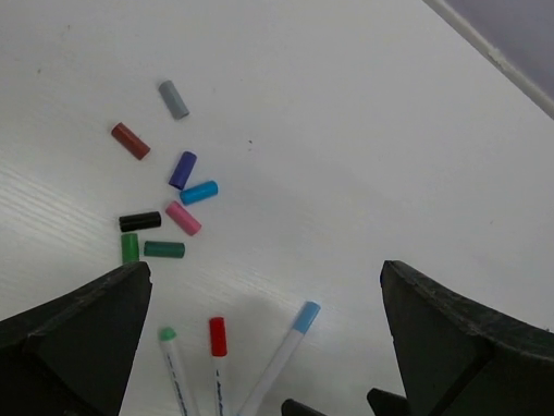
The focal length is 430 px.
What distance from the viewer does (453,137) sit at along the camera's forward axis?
0.498m

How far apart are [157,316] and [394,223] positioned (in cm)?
25.4

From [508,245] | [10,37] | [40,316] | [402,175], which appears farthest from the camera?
[508,245]

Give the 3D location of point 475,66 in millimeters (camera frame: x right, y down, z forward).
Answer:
(246, -175, 529)

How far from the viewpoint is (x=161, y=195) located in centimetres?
34.3

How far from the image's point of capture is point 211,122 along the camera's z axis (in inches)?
14.49

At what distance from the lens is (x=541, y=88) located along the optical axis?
590 millimetres

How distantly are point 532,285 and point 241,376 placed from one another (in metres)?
0.403

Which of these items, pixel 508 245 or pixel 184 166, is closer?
pixel 184 166

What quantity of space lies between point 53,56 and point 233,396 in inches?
11.84

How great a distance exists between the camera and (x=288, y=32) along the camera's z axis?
1.354 ft

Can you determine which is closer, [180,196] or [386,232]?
[180,196]

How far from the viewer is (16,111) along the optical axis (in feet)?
0.997

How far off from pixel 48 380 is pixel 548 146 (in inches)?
26.04

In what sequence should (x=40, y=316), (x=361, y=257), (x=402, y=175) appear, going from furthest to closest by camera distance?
(x=402, y=175) > (x=361, y=257) > (x=40, y=316)

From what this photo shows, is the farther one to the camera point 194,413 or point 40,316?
point 194,413

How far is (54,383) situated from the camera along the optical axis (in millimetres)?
88

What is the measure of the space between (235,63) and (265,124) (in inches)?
2.34

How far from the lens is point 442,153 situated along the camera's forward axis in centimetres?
48.8

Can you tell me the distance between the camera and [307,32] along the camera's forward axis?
1.386 feet

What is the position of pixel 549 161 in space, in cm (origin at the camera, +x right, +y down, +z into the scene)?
(37.4, -6.4, 57.8)

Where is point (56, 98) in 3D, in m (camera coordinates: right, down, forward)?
(-0.163, -0.080, 0.316)

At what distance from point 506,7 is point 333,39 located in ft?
0.753
